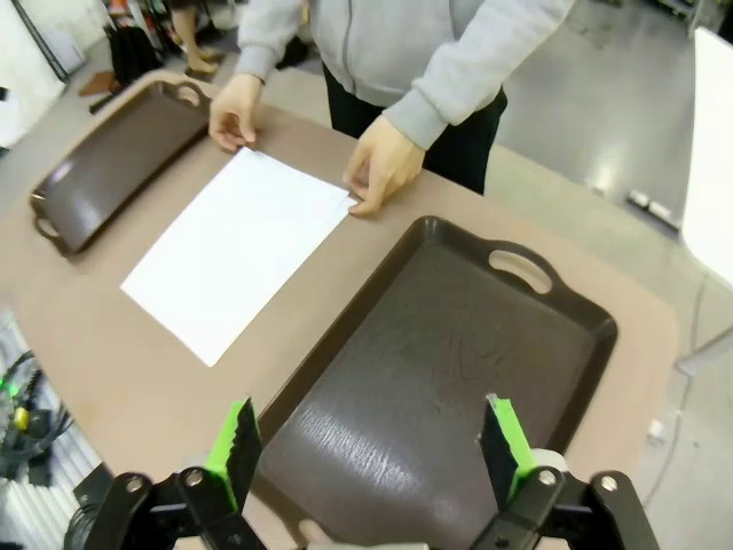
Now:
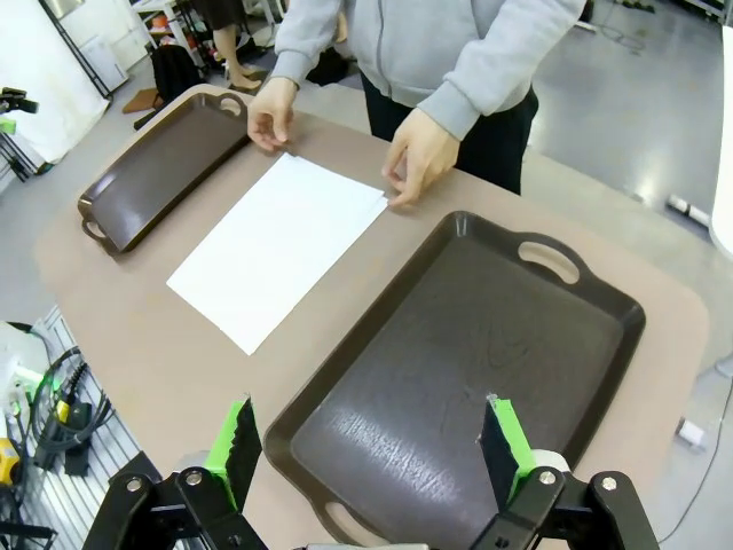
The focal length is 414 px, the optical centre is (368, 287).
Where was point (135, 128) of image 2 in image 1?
[91, 113]
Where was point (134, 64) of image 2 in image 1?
[91, 46]
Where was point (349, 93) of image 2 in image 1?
[308, 78]
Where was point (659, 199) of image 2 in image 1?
[619, 193]
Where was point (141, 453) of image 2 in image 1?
[103, 462]
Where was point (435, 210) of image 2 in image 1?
[400, 216]
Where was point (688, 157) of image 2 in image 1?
[650, 153]
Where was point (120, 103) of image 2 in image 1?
[77, 86]
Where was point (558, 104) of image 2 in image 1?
[520, 96]
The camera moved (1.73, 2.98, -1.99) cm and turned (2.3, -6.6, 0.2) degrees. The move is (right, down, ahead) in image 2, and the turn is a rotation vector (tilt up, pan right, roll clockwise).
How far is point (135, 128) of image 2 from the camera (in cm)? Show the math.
Same point in image 1: (91, 113)
Lens distortion: too large to triangulate
Depth: about 257.5 cm
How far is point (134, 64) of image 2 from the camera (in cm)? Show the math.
Same point in image 1: (91, 46)
Lens distortion: too large to triangulate
Depth: about 331.8 cm
